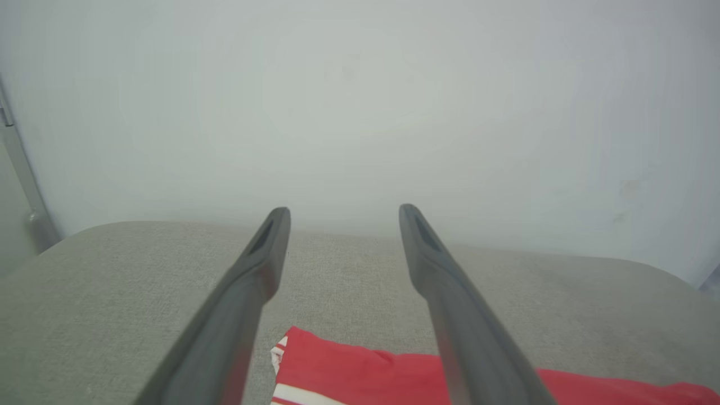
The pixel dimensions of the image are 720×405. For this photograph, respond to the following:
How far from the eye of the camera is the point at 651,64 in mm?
547

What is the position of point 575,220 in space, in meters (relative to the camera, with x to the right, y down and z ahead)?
(0.561, 0.074, 0.700)

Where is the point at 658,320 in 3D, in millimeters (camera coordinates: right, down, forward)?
(430, 185, 367)

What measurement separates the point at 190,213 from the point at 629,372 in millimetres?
786

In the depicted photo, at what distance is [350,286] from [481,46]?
19.46 inches

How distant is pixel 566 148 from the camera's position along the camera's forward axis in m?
0.616

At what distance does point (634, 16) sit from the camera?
50.7cm

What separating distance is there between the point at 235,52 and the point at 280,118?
13.8 cm

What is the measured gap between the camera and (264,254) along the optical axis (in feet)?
0.248

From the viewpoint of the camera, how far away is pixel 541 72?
0.544m

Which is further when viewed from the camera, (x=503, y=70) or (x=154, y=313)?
(x=503, y=70)

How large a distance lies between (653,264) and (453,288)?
1143mm

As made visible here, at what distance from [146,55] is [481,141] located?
0.679 metres

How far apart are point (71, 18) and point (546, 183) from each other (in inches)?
40.19

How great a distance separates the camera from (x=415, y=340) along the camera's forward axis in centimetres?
29.2

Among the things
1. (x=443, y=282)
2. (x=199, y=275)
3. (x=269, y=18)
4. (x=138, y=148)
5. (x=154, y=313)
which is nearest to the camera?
(x=443, y=282)

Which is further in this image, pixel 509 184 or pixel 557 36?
pixel 509 184

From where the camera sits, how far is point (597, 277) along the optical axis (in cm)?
45.4

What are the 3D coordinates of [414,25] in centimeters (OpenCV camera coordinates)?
(10.1, -30.2, 49.8)

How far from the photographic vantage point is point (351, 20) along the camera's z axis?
1.607 feet

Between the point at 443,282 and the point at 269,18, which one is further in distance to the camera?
the point at 269,18

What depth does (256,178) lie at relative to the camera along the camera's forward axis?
60.3 cm

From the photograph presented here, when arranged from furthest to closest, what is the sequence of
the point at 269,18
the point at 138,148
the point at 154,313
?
1. the point at 138,148
2. the point at 269,18
3. the point at 154,313
